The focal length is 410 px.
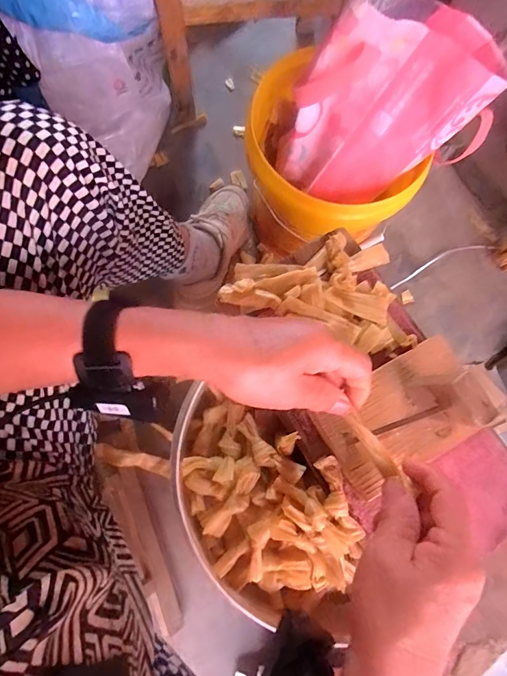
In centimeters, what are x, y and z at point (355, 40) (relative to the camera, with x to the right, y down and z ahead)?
(10.8, -31.7, 43.1)

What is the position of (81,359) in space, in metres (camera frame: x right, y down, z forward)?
(-0.110, 0.014, 0.257)

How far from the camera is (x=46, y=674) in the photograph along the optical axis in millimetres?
244

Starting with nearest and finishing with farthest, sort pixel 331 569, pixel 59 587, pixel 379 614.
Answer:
pixel 379 614 → pixel 59 587 → pixel 331 569

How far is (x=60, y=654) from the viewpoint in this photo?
255mm

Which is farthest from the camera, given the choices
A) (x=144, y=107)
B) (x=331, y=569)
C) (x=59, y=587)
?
(x=144, y=107)

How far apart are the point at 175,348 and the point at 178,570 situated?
53.5 cm

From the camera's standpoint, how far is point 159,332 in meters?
0.258

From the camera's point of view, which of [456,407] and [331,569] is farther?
[331,569]

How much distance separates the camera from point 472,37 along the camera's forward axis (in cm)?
48.6

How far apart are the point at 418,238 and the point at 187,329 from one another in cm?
67.4

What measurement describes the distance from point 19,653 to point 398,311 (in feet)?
1.264

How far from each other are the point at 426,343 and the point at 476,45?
0.390 metres

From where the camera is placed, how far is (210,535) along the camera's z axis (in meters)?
0.380

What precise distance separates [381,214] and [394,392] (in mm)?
295

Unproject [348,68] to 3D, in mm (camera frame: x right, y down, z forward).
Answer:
(107, -305, 459)

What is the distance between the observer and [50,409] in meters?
0.373

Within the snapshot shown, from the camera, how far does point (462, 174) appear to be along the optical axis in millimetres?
800

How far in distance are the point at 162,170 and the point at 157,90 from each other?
0.138m

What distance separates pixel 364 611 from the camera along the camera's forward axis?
0.765 feet

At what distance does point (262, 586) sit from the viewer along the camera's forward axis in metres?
0.382

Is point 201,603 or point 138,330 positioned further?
point 201,603
